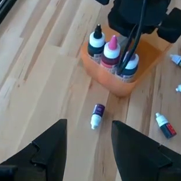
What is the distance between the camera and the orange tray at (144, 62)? 43.8 cm.
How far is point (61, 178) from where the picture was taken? 8.3 cm.
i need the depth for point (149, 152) 7.1 cm.
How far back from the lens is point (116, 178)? 31.3 cm.
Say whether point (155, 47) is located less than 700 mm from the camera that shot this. Yes.
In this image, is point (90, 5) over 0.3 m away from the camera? Yes.
